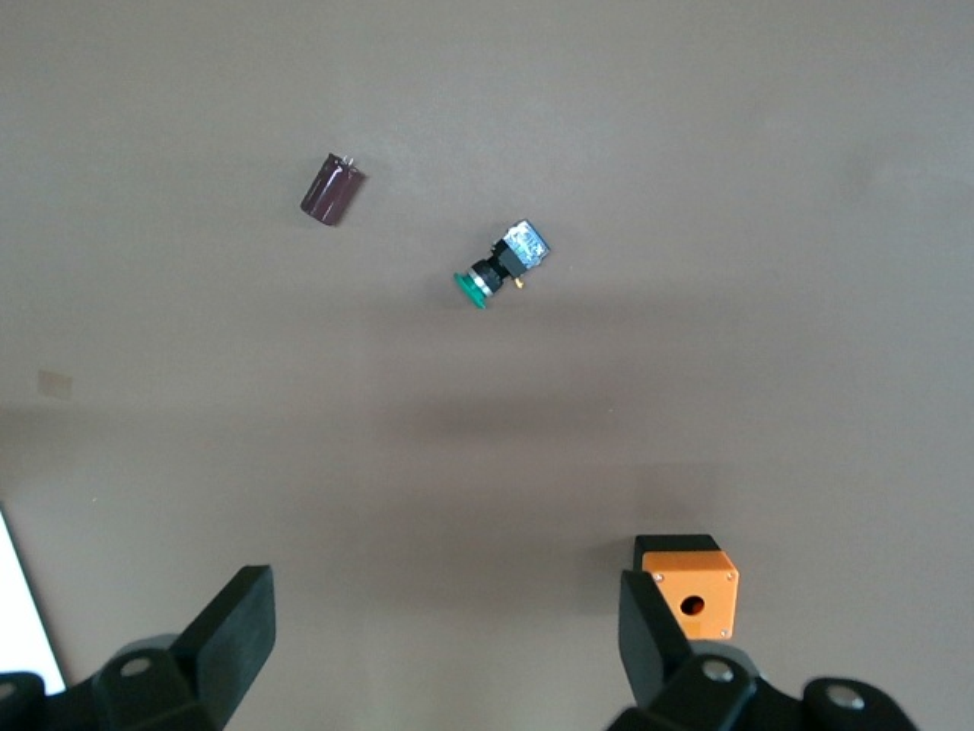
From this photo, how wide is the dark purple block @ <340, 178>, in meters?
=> around 0.032 meters
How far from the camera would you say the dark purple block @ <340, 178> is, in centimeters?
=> around 47.1 centimeters
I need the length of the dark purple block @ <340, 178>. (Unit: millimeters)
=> around 54 millimeters
